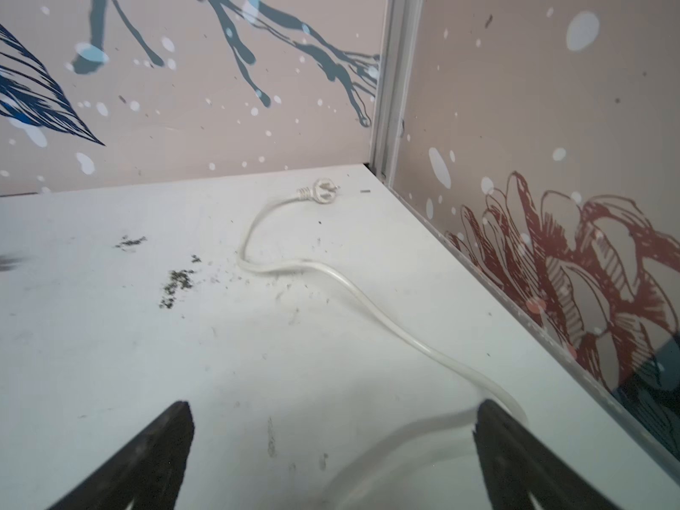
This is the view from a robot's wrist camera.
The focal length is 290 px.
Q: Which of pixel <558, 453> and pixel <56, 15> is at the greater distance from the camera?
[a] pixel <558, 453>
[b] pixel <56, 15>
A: b
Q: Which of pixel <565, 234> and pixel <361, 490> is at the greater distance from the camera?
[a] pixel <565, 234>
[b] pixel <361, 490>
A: a
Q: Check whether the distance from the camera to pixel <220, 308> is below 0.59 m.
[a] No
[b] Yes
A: b
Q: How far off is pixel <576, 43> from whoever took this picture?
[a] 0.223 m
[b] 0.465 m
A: a
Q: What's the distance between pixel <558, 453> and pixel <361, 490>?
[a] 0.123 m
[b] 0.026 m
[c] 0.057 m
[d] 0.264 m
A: a
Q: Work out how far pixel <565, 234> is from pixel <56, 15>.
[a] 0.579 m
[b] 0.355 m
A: a
